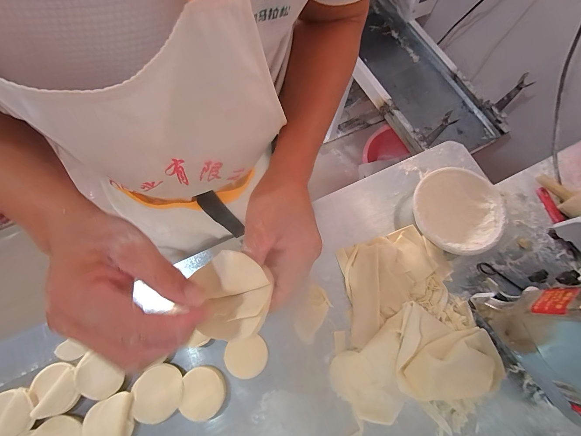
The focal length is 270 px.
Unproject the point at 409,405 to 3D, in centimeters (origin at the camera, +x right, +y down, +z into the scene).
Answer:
(22.5, 35.6, 51.5)

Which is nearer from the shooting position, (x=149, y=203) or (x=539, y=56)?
(x=149, y=203)

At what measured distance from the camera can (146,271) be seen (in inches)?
8.04

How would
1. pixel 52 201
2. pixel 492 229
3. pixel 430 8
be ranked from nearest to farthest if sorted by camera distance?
pixel 52 201 < pixel 492 229 < pixel 430 8

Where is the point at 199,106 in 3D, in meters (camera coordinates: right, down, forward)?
(-0.074, -0.090, 0.220)

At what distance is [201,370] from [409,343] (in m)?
0.403

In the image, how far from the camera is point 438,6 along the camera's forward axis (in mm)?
1066

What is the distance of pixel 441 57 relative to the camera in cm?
109.6

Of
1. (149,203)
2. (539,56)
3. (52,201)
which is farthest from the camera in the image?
(539,56)

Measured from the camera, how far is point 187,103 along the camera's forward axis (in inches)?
8.30

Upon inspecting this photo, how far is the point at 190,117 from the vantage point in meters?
0.226

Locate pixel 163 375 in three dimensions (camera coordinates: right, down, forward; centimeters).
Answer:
(-24.6, 30.4, 52.4)

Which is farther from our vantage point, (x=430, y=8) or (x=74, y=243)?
(x=430, y=8)

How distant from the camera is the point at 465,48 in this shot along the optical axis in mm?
1064

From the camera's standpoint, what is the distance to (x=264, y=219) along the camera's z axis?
0.250 metres

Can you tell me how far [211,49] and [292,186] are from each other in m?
0.129

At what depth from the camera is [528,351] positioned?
479 mm

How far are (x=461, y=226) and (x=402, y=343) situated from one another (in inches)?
11.57

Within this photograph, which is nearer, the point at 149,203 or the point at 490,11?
the point at 149,203

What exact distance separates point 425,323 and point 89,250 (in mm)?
543

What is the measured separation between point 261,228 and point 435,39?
128.1cm

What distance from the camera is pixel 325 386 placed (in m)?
0.530

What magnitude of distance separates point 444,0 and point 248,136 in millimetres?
1218
